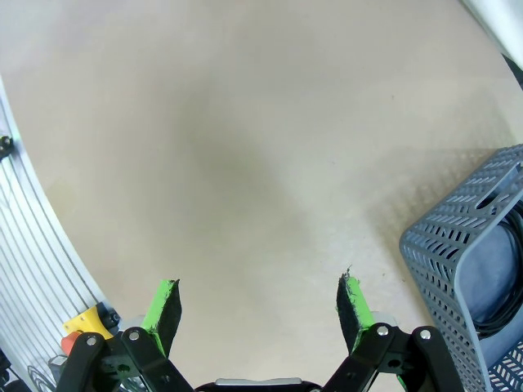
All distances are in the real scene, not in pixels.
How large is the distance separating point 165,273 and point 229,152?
0.472ft

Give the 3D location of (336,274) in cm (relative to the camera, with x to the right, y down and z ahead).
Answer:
(7.7, 7.4, 29.2)

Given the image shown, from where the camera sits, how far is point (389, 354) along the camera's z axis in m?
0.083

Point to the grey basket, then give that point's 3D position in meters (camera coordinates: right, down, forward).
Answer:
(457,245), at (0.138, 0.031, 0.175)

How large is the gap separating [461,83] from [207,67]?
29.1cm

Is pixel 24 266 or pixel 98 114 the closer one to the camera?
pixel 98 114

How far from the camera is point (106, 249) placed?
0.989 ft

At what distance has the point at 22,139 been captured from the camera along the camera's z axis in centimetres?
29.9

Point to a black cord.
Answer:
[502,306]

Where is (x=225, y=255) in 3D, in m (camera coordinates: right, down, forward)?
(-0.037, 0.054, 0.296)

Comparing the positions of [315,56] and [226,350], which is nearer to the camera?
[315,56]

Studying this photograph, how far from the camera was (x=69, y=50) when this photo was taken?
0.946ft

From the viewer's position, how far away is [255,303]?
0.298 metres

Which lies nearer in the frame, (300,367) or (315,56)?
(315,56)

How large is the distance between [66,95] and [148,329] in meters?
0.333

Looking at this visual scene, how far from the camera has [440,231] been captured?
0.220 m

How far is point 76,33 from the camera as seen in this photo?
0.939 ft

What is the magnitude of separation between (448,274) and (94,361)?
207 mm

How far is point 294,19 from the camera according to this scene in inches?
10.90
